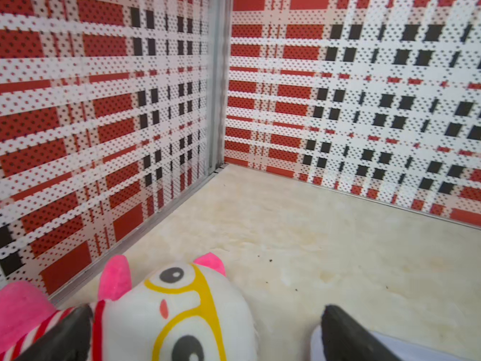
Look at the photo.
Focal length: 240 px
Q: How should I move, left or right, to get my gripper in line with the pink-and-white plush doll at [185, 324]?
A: Left, no doubt.
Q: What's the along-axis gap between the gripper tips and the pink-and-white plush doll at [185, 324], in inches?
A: Roughly 1.7 inches ahead of the tips.
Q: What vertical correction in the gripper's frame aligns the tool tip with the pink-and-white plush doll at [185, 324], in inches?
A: You'd move 2.5 inches down.
